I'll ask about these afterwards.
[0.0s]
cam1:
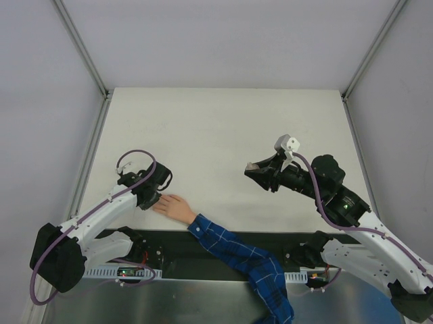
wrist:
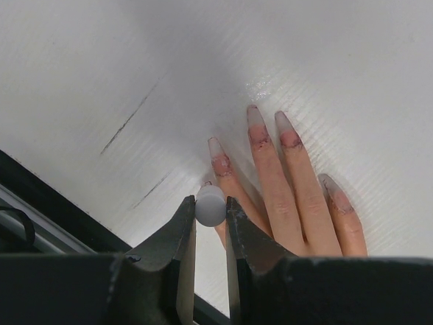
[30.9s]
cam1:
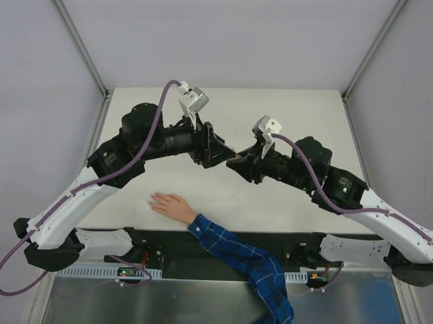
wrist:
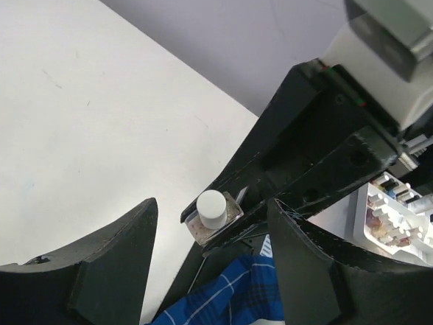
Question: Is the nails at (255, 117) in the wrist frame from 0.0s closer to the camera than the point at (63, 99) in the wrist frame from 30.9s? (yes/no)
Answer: Yes

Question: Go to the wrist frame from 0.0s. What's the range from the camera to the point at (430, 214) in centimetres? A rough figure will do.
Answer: 20 cm

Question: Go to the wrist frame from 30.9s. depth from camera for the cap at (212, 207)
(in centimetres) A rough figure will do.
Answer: 17 cm

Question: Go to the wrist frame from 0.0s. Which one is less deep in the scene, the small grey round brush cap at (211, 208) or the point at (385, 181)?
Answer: The small grey round brush cap at (211, 208)

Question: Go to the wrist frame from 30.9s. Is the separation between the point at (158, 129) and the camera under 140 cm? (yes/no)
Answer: Yes

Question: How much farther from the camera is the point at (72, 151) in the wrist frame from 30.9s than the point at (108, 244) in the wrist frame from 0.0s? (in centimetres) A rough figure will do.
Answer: 33 cm

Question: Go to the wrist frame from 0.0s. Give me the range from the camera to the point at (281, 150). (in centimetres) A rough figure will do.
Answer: 18 cm

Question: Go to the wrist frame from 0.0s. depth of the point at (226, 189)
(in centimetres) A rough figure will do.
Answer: 17 cm

